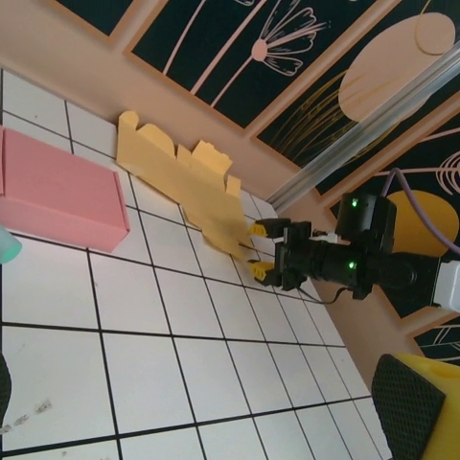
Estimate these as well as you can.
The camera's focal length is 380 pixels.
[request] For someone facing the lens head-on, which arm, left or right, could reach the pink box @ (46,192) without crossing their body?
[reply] right
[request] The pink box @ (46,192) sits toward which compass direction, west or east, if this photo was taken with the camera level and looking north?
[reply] west
